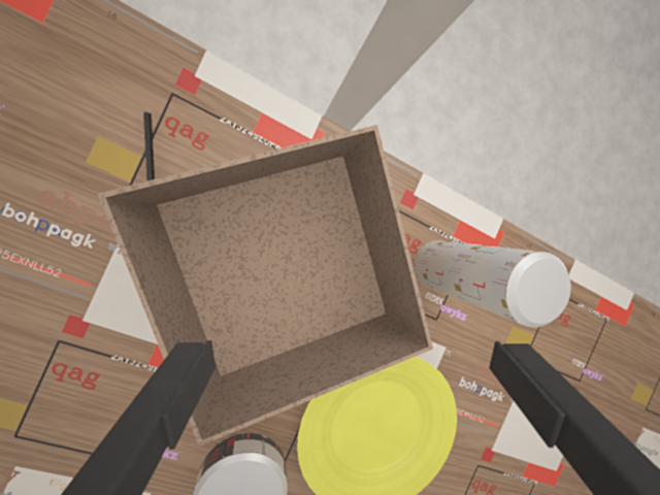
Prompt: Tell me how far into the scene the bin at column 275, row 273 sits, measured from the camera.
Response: 28.9 cm

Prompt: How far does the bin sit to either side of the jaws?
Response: left by 5.9 cm

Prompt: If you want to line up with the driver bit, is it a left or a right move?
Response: left

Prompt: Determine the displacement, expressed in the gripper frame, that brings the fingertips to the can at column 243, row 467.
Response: left by 8.5 cm, down by 21.0 cm, forward by 10.9 cm

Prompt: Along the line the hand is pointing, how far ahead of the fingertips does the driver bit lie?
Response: 19.0 cm

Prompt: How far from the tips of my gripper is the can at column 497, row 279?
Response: 15.5 cm

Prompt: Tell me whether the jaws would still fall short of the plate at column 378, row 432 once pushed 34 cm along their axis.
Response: no

